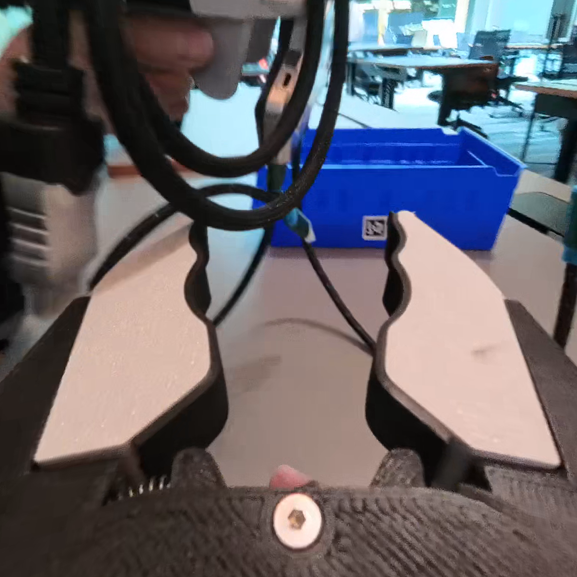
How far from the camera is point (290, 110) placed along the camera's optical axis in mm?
162

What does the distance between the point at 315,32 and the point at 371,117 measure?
1.052 metres

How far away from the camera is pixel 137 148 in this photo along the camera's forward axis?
0.093m

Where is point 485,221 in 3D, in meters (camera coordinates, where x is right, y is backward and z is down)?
(0.220, -0.440, -0.080)

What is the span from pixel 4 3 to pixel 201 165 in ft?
0.572

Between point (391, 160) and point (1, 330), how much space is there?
0.526 metres

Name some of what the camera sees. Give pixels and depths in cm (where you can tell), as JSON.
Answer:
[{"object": "coiled cable", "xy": [315, 18]}, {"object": "blue bin", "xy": [415, 190], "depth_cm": 42.0}, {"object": "grey table", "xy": [295, 357], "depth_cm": 32.8}]

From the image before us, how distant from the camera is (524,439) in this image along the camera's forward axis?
2.59 inches

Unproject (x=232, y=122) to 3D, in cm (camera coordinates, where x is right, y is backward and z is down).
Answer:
(-15.7, -107.2, -47.1)

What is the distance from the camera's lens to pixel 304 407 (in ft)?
0.944

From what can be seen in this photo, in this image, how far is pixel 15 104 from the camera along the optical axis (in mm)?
110

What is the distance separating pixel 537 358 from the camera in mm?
78

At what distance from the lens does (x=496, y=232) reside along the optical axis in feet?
1.469

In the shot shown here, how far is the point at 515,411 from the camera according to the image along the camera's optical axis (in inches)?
2.73
